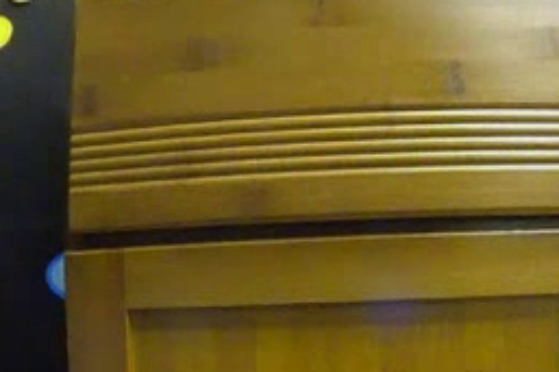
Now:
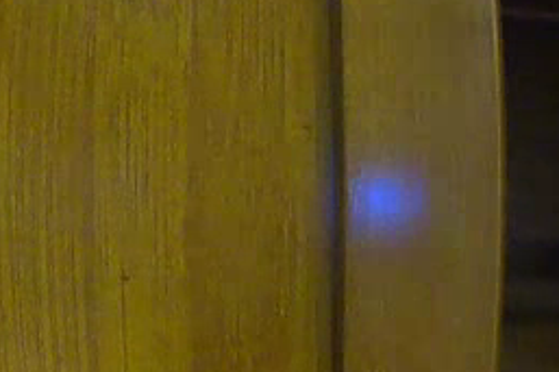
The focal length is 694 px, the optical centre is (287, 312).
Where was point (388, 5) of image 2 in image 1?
out of view
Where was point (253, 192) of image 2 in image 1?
out of view
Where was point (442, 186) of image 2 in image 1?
out of view
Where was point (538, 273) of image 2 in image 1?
out of view
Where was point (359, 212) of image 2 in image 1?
out of view
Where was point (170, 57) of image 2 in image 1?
out of view
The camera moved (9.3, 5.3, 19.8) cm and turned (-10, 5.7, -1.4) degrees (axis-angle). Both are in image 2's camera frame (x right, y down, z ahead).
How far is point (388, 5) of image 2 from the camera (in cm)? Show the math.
Match in image 1: out of view, so can't triangulate
Depth by eye ≈ 13.2 cm
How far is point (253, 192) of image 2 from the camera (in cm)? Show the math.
Match in image 1: out of view, so can't triangulate
Depth by eye ≈ 14.4 cm
